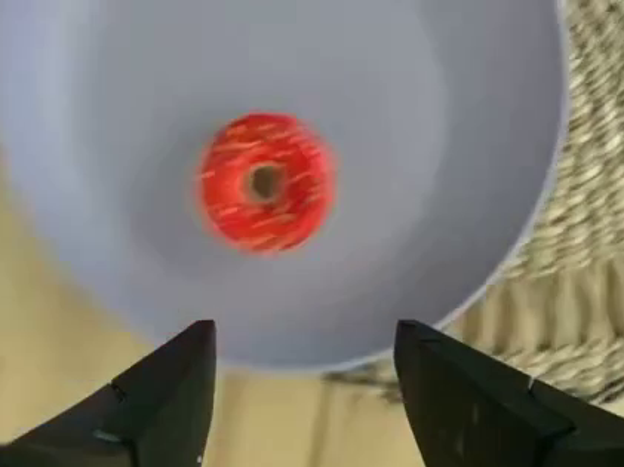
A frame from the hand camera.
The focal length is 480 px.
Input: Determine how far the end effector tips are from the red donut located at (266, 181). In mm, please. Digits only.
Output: 76
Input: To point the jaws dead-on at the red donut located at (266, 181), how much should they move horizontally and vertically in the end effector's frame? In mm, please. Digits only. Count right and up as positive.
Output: (-12, 24)
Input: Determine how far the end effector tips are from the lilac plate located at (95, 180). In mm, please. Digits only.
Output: 110
